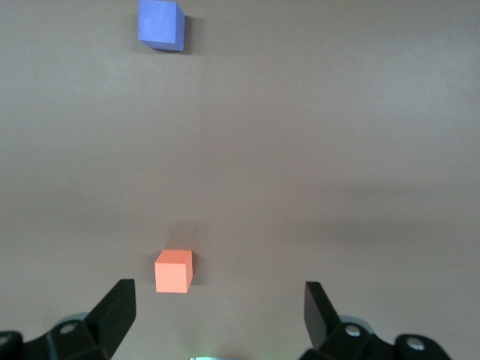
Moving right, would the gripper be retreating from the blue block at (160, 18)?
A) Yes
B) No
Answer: A
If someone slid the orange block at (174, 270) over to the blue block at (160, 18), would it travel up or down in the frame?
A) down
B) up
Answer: B
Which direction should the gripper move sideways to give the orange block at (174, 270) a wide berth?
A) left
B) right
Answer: B
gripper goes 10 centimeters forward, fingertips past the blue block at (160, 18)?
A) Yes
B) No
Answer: B
